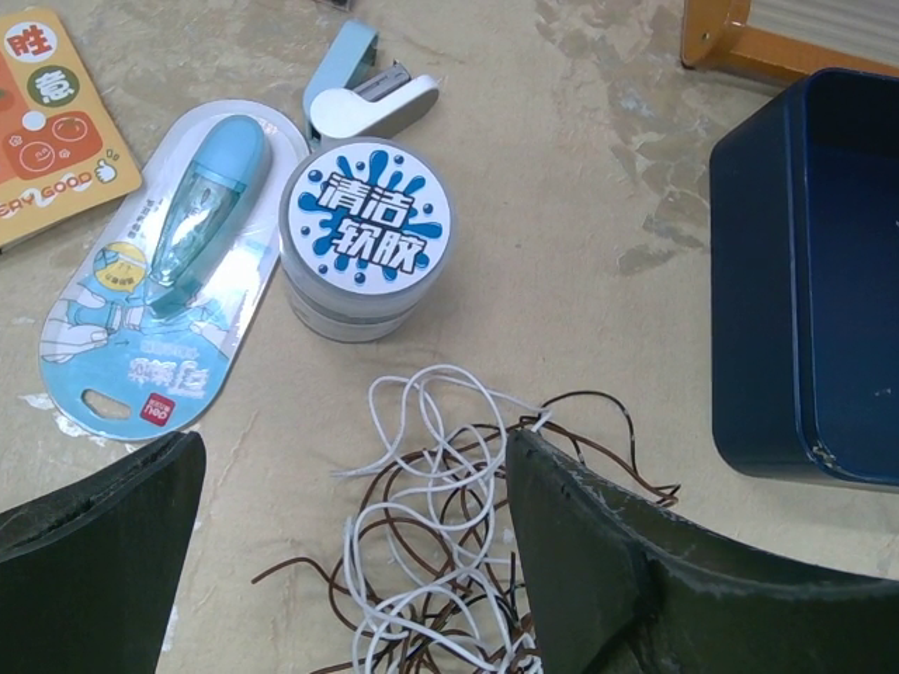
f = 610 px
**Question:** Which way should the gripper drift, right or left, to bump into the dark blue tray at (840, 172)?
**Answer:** Right.

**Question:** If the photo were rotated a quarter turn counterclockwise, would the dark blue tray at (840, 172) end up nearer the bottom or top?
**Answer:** Top.

